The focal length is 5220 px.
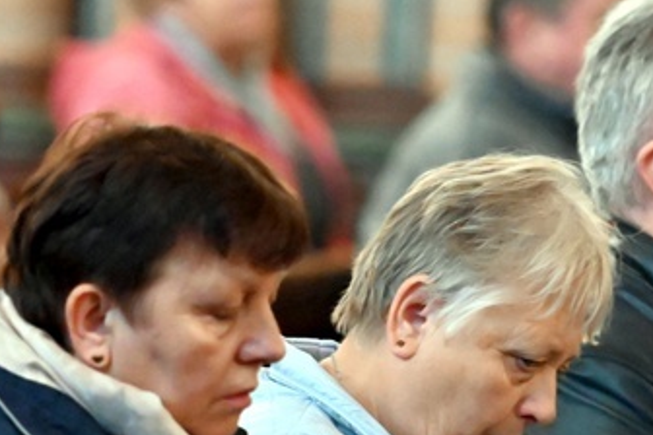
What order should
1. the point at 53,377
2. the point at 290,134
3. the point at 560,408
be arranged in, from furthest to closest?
the point at 290,134 > the point at 560,408 > the point at 53,377

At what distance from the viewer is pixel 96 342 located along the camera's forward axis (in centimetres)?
476

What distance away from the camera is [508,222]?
540 centimetres

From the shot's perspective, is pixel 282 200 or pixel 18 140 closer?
pixel 282 200

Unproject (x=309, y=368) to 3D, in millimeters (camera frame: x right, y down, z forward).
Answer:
(-17, 156, 5409)

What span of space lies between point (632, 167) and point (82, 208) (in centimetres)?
163

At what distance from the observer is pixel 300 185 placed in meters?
11.3

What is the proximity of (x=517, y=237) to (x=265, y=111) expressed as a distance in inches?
227

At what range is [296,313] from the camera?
7187 millimetres

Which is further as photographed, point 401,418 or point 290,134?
point 290,134

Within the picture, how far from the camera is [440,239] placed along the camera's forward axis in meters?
5.41

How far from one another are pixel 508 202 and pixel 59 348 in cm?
85

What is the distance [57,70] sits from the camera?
37.6 ft

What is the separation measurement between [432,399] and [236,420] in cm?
55

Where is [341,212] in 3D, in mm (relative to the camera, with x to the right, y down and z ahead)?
(32, -11, 11497)

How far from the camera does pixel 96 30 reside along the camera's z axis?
1233 centimetres

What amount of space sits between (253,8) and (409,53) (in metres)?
1.91

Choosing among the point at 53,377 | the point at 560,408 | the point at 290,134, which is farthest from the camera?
the point at 290,134

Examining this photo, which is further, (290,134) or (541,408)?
(290,134)

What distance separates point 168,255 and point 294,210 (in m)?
0.15

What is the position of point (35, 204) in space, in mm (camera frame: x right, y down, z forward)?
(-265, -12, 4755)

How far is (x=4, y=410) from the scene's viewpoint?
4.65m

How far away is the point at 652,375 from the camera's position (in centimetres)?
592
